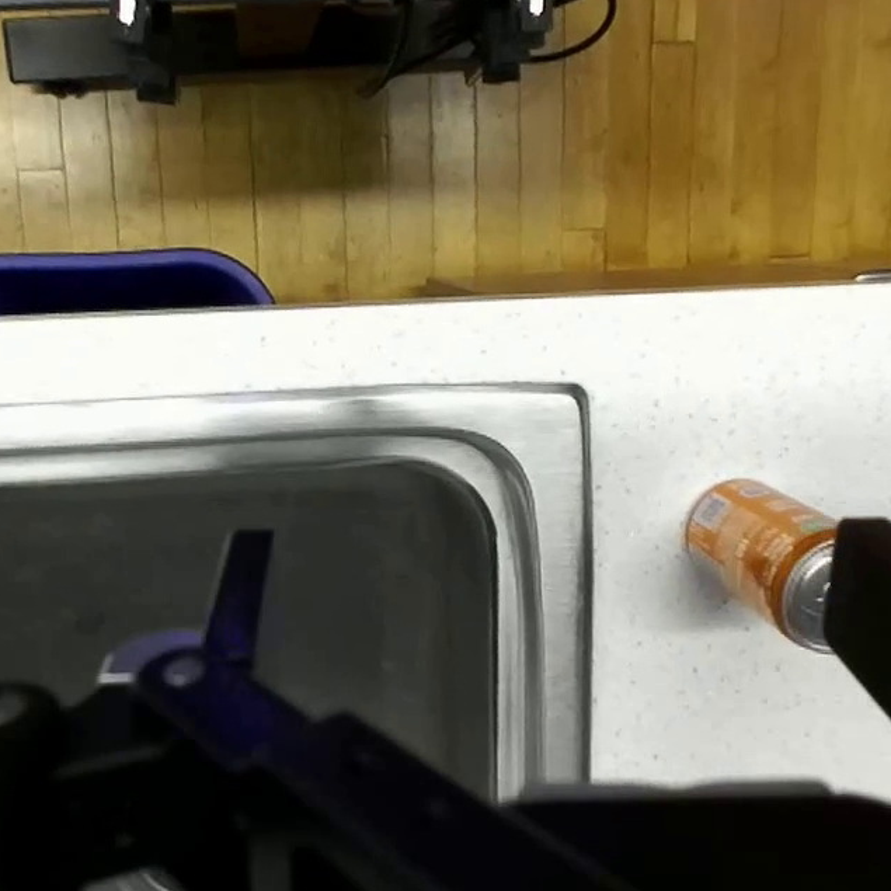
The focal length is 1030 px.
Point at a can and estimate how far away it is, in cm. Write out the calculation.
Position in the image: (754, 533)
Opposite edges: (743, 602), (812, 508)
Span in the image = sqrt((812 - 743)^2 + (602 - 508)^2) = 117 px
Real span ≈ 5.7 cm
Distance from the camera = focal length * real span / span in the image = 1030 * 5.7 / 117 = 50.2 cm
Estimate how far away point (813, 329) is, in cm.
55.0
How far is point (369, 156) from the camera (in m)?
1.302
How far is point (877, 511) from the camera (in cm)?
58.1
